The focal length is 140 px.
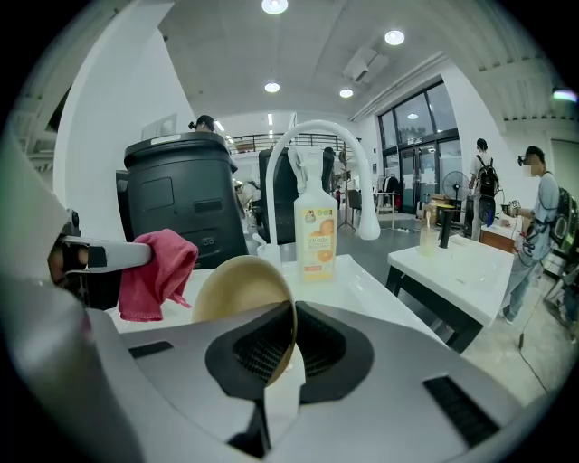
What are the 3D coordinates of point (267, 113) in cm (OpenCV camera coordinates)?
(-99.7, -467.6, 429.4)

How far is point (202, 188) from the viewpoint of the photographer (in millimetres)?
530

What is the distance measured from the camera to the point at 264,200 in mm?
843

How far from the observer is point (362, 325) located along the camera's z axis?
0.061 metres

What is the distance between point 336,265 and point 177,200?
685 mm

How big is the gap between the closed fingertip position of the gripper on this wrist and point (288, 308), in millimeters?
11

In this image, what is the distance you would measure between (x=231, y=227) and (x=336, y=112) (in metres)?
6.888

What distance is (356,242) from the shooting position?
2178 mm

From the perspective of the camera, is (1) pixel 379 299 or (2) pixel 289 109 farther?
(2) pixel 289 109

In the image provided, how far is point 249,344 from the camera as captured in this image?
0.192 feet

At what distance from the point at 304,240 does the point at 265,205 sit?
2.026ft

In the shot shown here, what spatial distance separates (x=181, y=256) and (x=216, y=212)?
503 millimetres

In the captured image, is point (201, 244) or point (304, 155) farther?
point (304, 155)

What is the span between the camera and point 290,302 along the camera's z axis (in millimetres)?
104

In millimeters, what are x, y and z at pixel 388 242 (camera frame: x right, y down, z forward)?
(1653, 177, 2071)

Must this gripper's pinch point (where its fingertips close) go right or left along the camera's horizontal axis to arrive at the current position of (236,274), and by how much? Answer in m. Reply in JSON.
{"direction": "left", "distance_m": 0.053}

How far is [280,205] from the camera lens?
893mm

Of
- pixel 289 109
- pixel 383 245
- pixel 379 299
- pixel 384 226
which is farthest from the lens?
pixel 289 109

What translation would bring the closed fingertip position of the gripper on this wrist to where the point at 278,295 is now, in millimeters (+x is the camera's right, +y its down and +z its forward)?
(-7, 9, 21)

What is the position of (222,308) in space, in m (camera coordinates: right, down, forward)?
(-0.079, 0.086, 0.131)

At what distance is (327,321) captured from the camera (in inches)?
2.82

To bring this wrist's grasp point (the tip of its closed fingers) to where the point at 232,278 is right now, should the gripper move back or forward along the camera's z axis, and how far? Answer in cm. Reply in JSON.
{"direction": "forward", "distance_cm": 3.1}

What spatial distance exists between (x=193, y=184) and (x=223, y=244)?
314 mm

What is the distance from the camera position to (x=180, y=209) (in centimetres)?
49.2

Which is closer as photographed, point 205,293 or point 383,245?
point 205,293

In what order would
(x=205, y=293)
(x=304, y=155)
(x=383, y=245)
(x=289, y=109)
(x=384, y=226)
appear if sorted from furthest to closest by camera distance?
(x=289, y=109), (x=384, y=226), (x=383, y=245), (x=304, y=155), (x=205, y=293)

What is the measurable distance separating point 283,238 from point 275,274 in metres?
0.775
